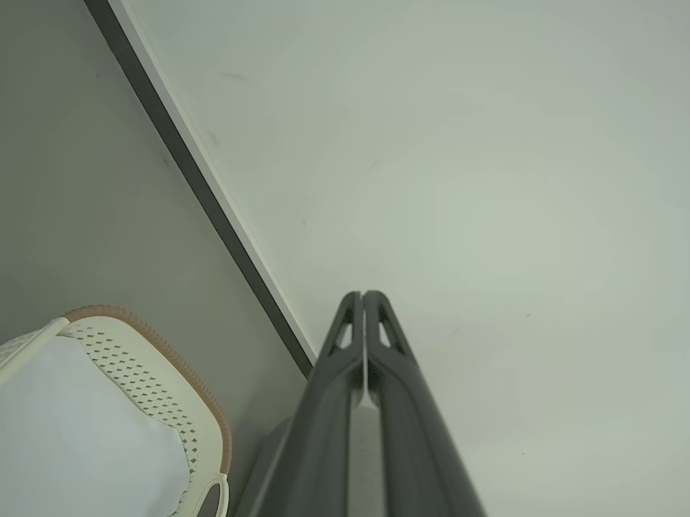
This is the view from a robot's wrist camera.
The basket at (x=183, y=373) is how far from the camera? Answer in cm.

44.0 cm

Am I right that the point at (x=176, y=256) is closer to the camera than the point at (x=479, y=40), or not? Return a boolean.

false

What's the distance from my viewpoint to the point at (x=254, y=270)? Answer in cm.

80.7 cm

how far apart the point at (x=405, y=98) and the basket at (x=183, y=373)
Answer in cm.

52.2 cm

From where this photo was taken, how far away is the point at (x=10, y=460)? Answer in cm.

32.0 cm

